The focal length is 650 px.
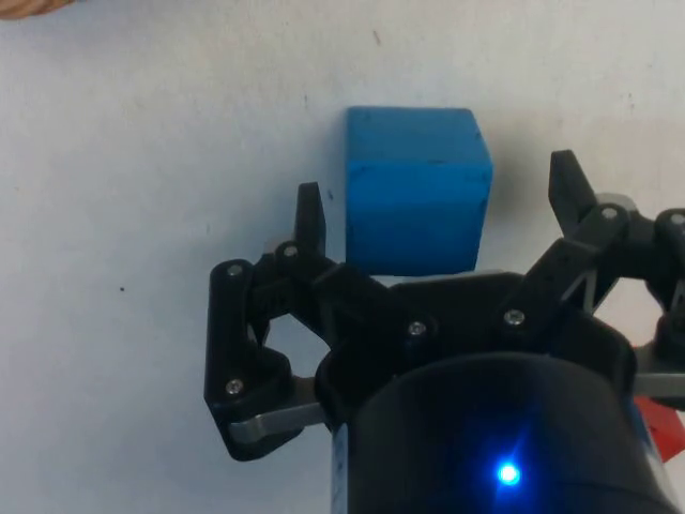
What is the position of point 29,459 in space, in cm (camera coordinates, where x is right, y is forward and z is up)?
(-18.9, 39.4, -11.5)

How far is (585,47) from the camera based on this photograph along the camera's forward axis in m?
0.247

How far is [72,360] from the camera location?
13.53 inches

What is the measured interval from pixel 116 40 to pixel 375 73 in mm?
97

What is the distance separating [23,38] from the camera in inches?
9.57

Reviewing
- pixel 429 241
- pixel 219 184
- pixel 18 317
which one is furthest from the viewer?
pixel 18 317

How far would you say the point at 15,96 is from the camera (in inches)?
10.10

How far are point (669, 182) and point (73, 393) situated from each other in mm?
316

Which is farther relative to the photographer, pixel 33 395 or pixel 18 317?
pixel 33 395

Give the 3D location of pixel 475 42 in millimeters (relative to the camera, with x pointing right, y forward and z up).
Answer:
(49, 245, 85)

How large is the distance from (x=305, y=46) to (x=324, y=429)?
223 mm

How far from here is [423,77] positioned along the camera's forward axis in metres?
0.253

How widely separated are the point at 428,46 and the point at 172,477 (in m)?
0.300

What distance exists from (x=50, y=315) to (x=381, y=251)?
182 millimetres

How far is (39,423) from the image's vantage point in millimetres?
374

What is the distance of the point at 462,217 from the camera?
0.764 feet

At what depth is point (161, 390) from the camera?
35.9 centimetres

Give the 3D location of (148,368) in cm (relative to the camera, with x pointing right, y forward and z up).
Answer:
(-10.5, 34.9, -5.3)

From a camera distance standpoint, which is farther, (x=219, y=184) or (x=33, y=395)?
(x=33, y=395)

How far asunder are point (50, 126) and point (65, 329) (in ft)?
0.368

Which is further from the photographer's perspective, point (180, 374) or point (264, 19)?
point (180, 374)

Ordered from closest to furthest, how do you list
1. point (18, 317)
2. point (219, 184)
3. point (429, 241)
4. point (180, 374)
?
point (429, 241), point (219, 184), point (18, 317), point (180, 374)

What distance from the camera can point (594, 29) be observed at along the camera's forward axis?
0.243 meters
